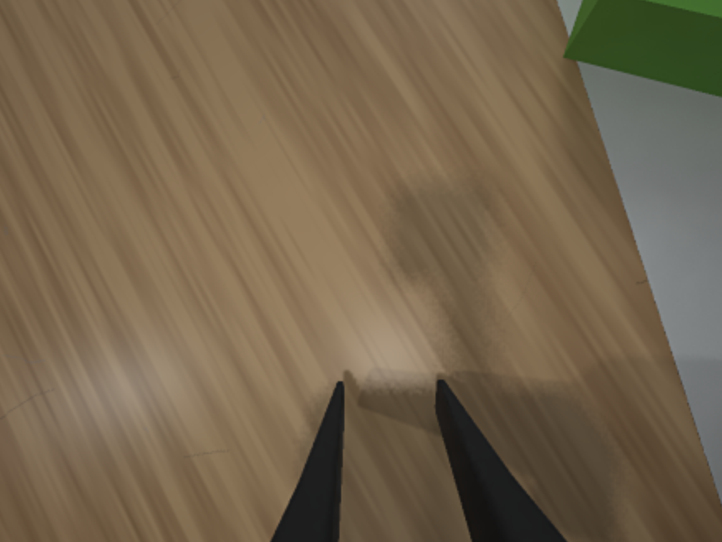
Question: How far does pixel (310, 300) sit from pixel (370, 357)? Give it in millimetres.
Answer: ~31 millimetres

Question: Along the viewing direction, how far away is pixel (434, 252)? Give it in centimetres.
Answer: The camera is 13.6 centimetres from pixel (434, 252).

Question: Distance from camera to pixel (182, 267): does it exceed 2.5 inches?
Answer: yes

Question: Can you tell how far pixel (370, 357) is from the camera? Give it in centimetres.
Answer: The camera is 13.5 centimetres from pixel (370, 357).

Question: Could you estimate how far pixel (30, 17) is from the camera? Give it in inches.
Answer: I'd say 6.7 inches.

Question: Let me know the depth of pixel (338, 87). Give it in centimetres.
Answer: It's roughly 14.8 centimetres from the lens.

